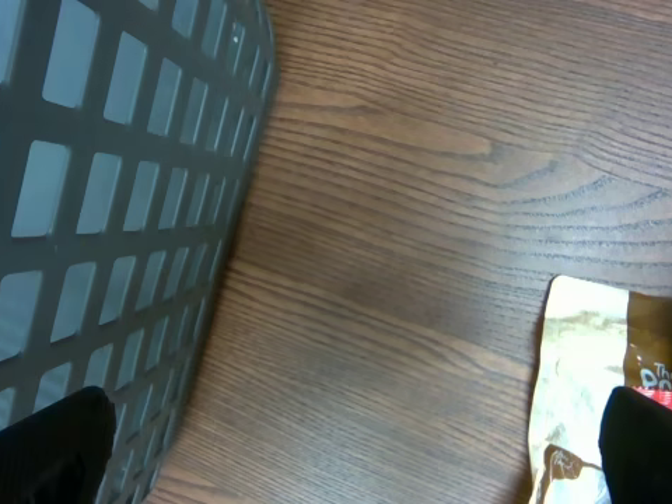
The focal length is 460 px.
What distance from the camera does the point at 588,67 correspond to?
25.9cm

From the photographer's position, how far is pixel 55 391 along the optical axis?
0.147 m

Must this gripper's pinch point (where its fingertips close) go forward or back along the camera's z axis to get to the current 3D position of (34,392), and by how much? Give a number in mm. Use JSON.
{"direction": "forward", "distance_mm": 42}

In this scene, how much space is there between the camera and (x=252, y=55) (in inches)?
9.26

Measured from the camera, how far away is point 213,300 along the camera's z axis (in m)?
0.305

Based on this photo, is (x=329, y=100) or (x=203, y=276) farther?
(x=329, y=100)

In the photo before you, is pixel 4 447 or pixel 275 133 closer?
pixel 4 447

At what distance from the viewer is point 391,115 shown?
284 millimetres

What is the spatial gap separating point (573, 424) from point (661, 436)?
0.214m

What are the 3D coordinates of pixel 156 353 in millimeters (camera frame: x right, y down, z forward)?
(-89, 50, 227)

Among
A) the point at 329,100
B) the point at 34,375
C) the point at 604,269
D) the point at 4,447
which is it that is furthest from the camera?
the point at 329,100

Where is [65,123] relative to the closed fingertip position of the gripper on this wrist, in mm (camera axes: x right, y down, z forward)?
(-71, -67, 22)

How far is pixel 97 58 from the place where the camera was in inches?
4.77

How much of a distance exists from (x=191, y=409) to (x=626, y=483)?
0.300 m

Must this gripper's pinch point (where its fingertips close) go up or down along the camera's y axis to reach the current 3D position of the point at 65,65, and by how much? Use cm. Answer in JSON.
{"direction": "up", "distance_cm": 7.9}

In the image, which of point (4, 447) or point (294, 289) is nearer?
point (4, 447)

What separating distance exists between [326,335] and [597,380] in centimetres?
16.2

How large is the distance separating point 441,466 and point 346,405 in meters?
0.072

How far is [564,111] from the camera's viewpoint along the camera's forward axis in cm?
26.2

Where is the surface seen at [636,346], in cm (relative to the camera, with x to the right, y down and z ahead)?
(16.7, 5.3, 24.5)

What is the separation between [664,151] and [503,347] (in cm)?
14.6

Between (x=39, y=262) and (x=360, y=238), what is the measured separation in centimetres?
19.4

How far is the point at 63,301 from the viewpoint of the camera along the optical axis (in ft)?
0.455

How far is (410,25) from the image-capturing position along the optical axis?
0.278 metres

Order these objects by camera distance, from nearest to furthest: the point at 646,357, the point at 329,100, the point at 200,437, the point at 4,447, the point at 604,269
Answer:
the point at 4,447, the point at 646,357, the point at 604,269, the point at 329,100, the point at 200,437

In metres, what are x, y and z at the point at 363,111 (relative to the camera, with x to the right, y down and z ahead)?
(0.017, -0.089, 0.287)

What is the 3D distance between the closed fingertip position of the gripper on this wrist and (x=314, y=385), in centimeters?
21.7
